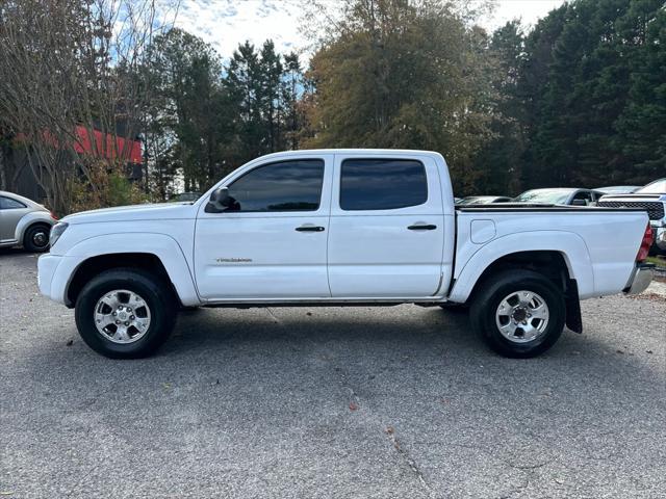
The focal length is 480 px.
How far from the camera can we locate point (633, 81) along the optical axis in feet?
111

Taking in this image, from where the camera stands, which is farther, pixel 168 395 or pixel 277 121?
pixel 277 121

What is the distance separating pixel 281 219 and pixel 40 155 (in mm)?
13528

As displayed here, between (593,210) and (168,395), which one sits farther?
(593,210)

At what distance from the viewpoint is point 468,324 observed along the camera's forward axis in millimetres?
5840

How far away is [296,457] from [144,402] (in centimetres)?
145

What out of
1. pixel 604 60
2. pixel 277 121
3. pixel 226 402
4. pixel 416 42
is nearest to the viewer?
pixel 226 402

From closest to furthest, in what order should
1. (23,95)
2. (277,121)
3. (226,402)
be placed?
1. (226,402)
2. (23,95)
3. (277,121)

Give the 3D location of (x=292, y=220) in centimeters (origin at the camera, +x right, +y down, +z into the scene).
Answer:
(-38, -27, 453)

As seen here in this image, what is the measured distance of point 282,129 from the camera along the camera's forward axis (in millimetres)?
53000

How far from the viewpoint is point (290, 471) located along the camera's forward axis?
2.80 metres

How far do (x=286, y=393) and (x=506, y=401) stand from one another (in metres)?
1.73

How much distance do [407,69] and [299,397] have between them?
23579 millimetres

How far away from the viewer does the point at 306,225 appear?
14.8 ft

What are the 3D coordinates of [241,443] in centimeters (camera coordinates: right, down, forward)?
(-59, 126, 311)

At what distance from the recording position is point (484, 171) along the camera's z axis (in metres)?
37.0

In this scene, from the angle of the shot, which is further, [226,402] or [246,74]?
[246,74]

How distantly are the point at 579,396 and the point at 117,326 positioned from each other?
4.14m

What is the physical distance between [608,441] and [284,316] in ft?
12.8

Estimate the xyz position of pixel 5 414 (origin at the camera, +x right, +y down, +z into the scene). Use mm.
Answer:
(-2393, 1206, 3496)

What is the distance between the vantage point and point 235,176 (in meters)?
4.61

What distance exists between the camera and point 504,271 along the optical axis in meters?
4.70

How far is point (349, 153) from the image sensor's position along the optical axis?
474cm
